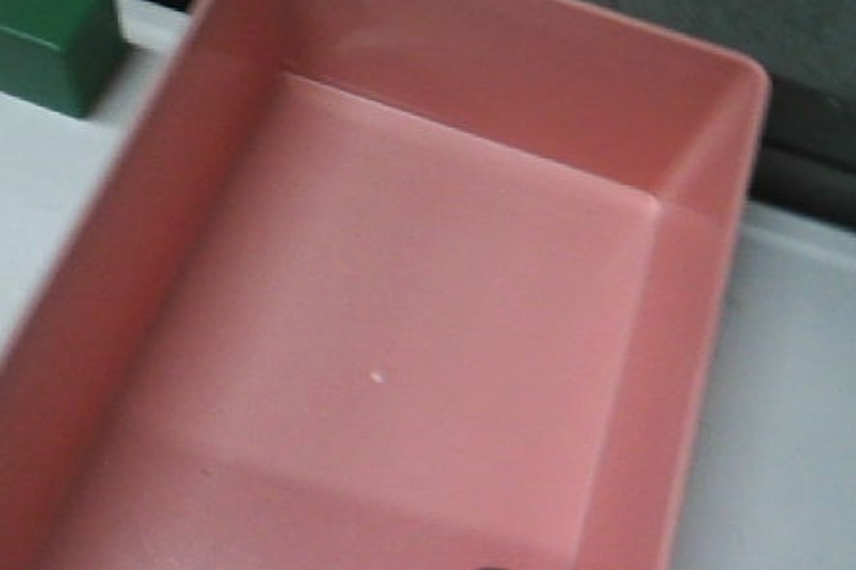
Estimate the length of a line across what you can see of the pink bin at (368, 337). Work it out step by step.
True span ≈ 23.7 cm
Edge pixels: (64, 252), (695, 421)
Span in pixels = √((695 - 64)² + (421 - 252)²) = 653 px
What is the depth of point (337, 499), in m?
0.416
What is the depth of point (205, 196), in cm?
44.8
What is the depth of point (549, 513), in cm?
43.3
